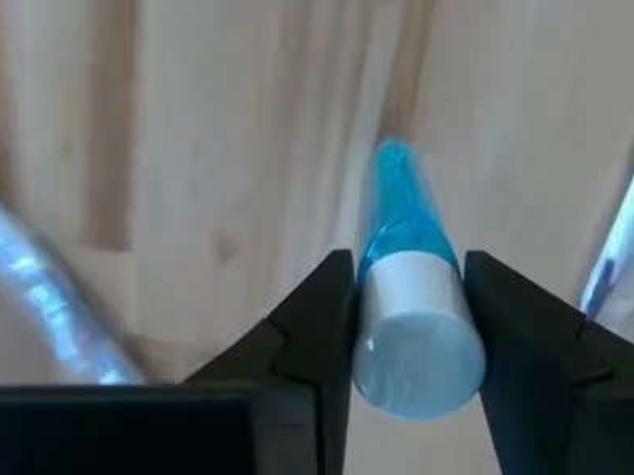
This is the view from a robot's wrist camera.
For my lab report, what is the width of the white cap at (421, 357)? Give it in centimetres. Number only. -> 1.9
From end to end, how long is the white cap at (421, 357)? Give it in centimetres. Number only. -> 2.9
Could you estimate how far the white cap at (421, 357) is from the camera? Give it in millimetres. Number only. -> 85
